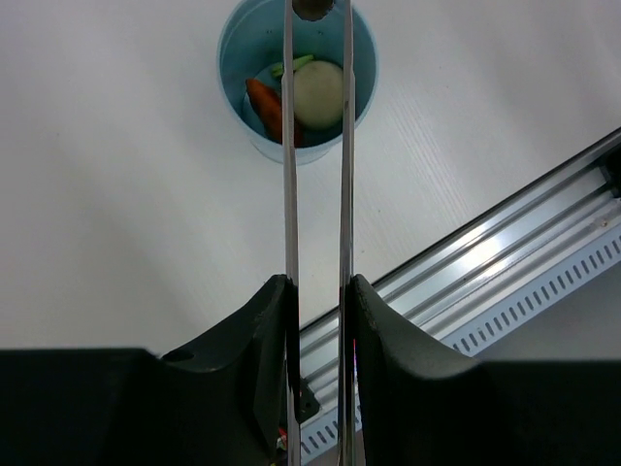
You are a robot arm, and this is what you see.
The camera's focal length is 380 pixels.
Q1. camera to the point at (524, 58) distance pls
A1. 40.6cm.

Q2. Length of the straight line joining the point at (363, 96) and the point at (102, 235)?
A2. That's roughly 30.0cm.

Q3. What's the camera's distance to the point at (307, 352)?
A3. Its depth is about 42.3cm.

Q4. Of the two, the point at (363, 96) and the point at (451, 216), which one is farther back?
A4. The point at (451, 216) sits farther back.

